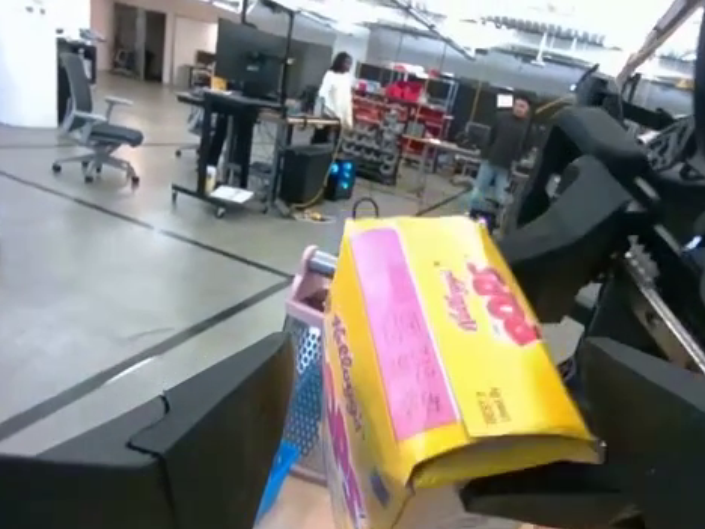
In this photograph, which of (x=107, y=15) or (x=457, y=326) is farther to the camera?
(x=107, y=15)

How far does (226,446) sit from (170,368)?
2.222 metres

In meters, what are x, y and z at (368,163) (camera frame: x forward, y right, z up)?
(5.468, 0.186, 1.123)

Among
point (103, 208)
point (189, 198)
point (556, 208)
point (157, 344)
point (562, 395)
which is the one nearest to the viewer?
point (562, 395)

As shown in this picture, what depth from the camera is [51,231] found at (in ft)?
10.508

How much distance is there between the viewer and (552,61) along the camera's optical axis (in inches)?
192.10

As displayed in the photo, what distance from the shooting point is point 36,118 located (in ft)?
16.967

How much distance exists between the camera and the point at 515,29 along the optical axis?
491.0 centimetres

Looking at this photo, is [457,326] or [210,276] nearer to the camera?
[457,326]

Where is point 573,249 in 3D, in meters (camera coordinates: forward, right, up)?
(0.149, 0.070, 0.005)

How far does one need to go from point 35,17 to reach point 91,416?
467.9 centimetres

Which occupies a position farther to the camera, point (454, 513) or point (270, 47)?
point (270, 47)

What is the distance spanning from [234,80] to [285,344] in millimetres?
4242

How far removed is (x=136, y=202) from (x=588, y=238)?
4.277 m

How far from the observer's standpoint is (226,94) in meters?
3.894

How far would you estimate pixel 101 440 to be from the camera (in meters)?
0.064

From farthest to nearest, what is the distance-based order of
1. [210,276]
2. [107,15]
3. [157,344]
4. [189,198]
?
[107,15]
[189,198]
[210,276]
[157,344]

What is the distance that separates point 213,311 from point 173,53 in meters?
4.209

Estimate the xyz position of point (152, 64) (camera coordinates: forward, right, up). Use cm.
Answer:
(574.4, -224.6, 226.9)

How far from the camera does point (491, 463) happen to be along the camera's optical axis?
0.284 feet

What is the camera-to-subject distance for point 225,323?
2561 millimetres

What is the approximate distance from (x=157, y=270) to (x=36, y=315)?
743 mm

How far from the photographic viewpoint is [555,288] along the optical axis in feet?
0.528
